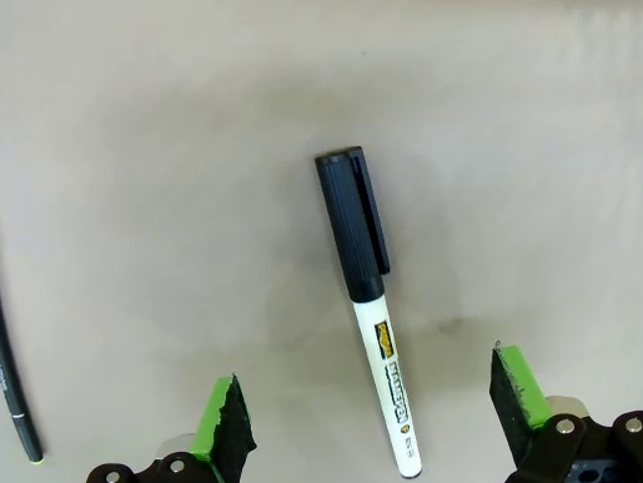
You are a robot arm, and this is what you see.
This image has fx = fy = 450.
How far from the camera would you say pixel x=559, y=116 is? 14.0 cm
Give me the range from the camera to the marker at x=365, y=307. 15.4 cm
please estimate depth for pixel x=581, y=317 16.0 cm
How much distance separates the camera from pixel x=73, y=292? 16.7 cm
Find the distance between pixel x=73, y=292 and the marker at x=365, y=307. 11.8 cm
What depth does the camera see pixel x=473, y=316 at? 16.1 cm
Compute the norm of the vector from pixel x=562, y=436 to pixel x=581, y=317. 9.5 cm
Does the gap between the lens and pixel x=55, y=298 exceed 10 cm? yes
